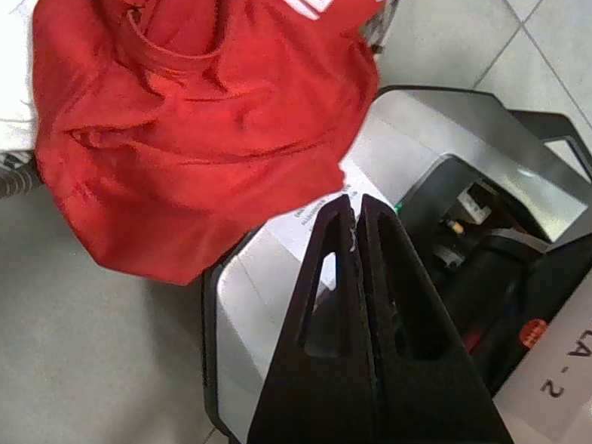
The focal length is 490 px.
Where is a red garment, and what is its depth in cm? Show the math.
Pixel: (205, 90)
Endpoints: (39, 118), (363, 118)
Apparent span = 363 - 39 = 324 px
Physical span ≈ 19.7 cm
Distance from the camera = focal length × physical span / apparent span = 490 × 19.7 / 324 = 29.8 cm
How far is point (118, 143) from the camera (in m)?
0.27
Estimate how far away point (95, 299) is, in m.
0.60
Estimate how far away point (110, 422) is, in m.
0.63
